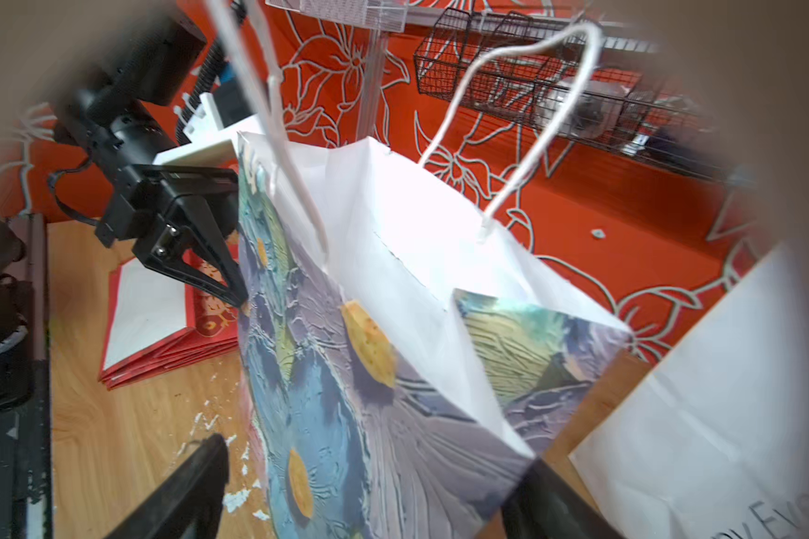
5 cm forward along the gripper axis — would that still leave it short of the bag @ <693, 466>?
Answer:
yes
For a straight-on approach to the bag @ <693, 466>, what lateral and vertical repositioning does the gripper need first in centimeters? Reply in plain English.
Answer:
Approximately 26.9 cm right and 15.6 cm down.
